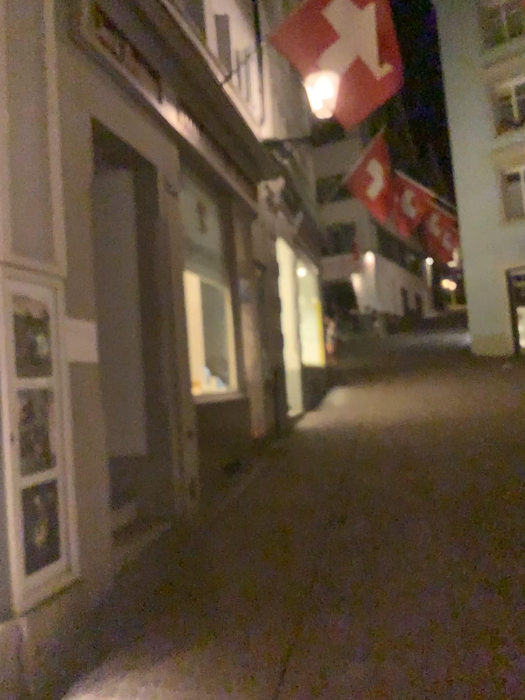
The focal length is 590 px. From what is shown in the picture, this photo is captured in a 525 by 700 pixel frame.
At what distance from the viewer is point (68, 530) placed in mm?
3129

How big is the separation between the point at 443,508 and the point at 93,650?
9.48 feet

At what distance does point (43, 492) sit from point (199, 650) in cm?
112

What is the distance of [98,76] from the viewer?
4.28 m

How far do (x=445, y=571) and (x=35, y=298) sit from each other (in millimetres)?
2868

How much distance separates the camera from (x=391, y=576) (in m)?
3.65

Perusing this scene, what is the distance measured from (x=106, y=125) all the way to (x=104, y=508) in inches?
110

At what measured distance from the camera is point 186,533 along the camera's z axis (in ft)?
15.3

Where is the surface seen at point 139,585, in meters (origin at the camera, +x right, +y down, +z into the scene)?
(-0.77, 1.53, 3.74)

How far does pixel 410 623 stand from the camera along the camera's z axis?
3.09 metres

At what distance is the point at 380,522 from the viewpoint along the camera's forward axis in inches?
182

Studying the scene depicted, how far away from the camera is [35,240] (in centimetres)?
300

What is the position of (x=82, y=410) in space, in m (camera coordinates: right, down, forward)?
(-1.03, 0.39, 3.41)

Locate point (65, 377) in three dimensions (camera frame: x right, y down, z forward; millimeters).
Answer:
(-1051, 188, 3191)

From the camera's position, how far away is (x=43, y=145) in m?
3.14

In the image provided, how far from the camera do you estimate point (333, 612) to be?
3283mm

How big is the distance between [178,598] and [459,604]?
5.30 ft

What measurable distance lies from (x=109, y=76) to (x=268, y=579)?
380cm
